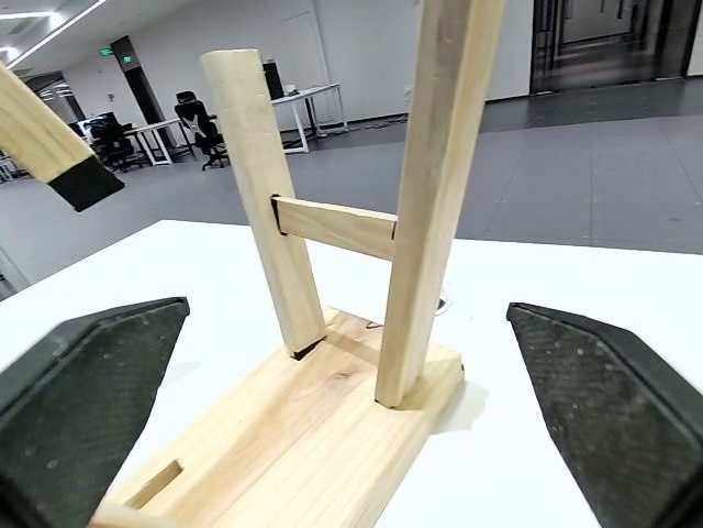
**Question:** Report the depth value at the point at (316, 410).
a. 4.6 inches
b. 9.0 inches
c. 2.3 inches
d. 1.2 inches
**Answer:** b. 9.0 inches

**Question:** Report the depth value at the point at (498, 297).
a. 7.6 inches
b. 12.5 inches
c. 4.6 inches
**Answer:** b. 12.5 inches

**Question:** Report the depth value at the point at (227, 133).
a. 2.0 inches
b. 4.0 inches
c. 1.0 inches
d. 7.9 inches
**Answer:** d. 7.9 inches

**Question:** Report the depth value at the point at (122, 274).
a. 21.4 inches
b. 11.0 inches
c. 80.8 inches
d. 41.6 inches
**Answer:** a. 21.4 inches

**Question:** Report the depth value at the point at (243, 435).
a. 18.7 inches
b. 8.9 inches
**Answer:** b. 8.9 inches

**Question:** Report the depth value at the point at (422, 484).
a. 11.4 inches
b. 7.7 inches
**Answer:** b. 7.7 inches

